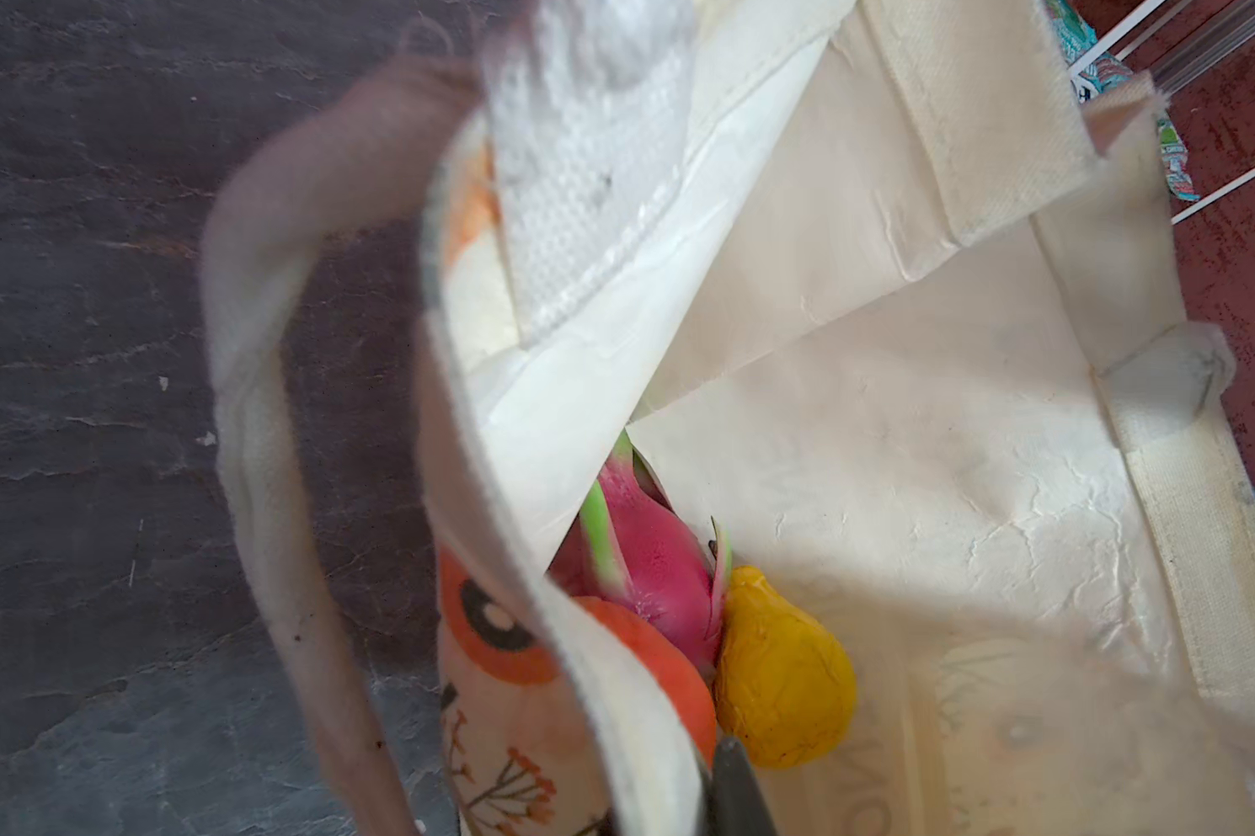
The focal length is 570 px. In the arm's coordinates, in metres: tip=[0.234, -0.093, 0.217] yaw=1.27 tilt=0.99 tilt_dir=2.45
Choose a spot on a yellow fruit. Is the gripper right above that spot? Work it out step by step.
Yellow fruit: at (785, 676)
Spot straight below the gripper: (450, 744)
Error right in the picture ≈ 0.114 m
Error up in the picture ≈ 0.024 m
Picture right, in the arm's axes = (cos(yaw), sin(yaw)) = (cos(1.27), sin(1.27)) = (0.296, 0.955)
Picture up, in the arm's axes = (-sin(yaw), cos(yaw)) = (-0.955, 0.296)
Move = error right * picture right + error up * picture up = 0.114 * (0.296, 0.955) + 0.024 * (-0.955, 0.296) = (0.011, 0.116) m
Goal = tip + move = (0.234, -0.093) + (0.011, 0.116) = (0.245, 0.023) m
Length of the move = sqrt(0.011^2 + 0.116^2) = 0.117 m
Lined up (within 0.02 m)? 0.117 >= 0.02, so no
